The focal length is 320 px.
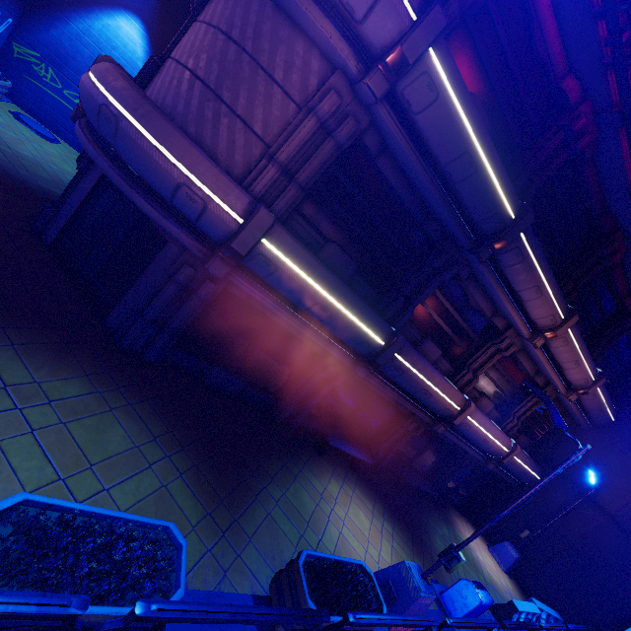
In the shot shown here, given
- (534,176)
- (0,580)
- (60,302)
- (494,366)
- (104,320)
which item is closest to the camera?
(0,580)

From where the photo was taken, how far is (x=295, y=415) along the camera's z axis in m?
10.3

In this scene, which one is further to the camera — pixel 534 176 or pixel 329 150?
pixel 534 176

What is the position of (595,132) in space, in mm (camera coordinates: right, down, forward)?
(7661, -4995, 8617)

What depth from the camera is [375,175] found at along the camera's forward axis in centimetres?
791

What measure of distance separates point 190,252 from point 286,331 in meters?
3.44

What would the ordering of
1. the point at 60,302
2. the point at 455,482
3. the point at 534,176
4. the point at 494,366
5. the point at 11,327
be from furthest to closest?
the point at 455,482 > the point at 494,366 > the point at 534,176 > the point at 60,302 > the point at 11,327

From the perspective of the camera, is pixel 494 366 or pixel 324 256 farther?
pixel 494 366

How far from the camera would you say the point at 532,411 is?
619 inches

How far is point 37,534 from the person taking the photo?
10.6ft

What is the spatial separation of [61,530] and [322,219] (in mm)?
7263

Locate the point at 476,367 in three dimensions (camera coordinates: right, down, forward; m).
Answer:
(6.23, 2.00, 12.20)

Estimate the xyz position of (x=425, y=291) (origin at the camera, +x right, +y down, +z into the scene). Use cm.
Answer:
(332, -73, 953)

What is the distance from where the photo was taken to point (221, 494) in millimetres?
6391

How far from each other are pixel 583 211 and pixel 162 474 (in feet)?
46.4

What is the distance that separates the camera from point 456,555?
722 centimetres

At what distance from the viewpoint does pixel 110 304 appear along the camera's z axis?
25.5ft

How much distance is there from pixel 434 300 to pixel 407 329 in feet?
4.33

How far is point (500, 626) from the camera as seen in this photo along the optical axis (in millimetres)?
7496

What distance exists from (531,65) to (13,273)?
12989mm

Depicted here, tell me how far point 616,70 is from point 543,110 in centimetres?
148

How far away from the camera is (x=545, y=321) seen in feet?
35.3
